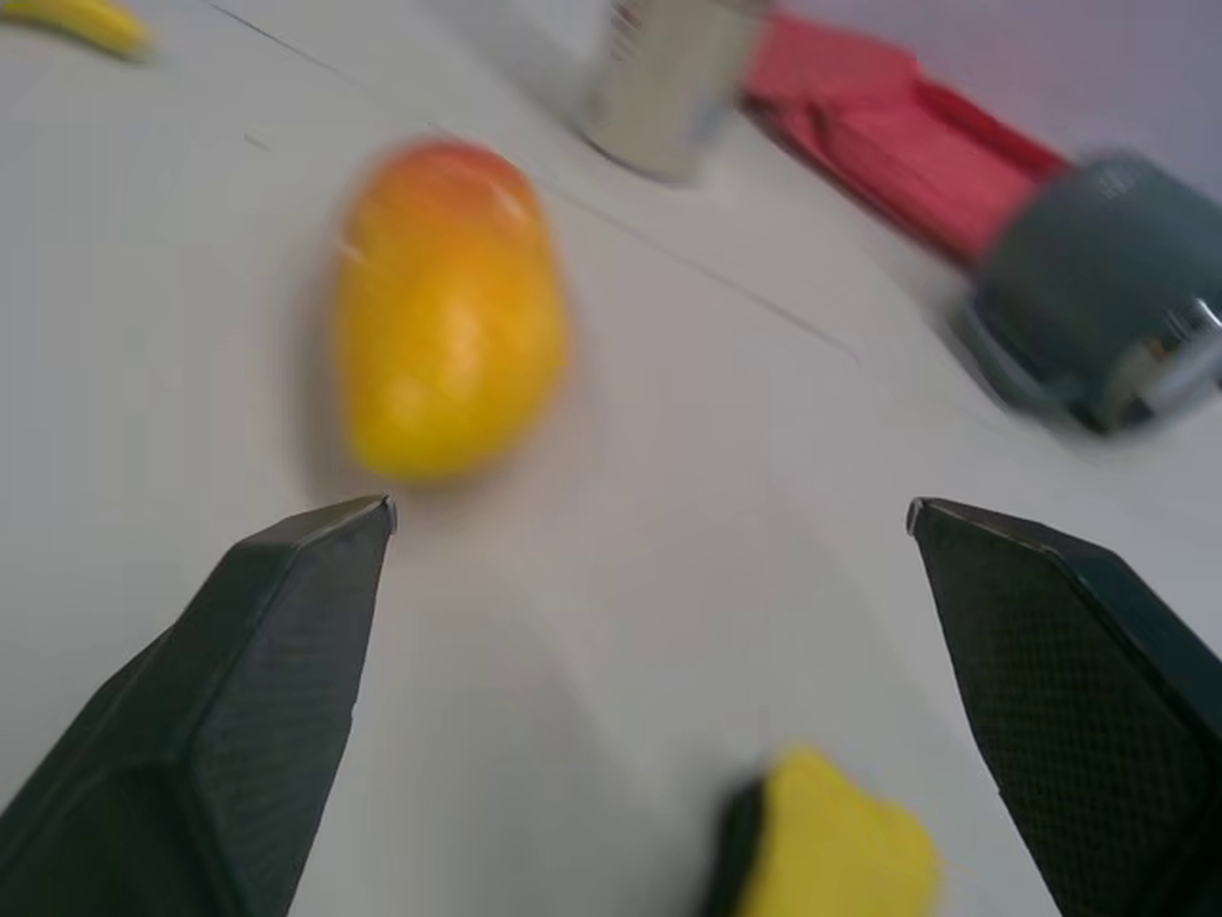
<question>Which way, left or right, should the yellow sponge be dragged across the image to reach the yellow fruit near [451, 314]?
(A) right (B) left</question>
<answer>B</answer>
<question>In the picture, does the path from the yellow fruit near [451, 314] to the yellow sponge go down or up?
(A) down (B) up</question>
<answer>A</answer>
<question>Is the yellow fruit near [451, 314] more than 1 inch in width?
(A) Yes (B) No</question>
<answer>A</answer>
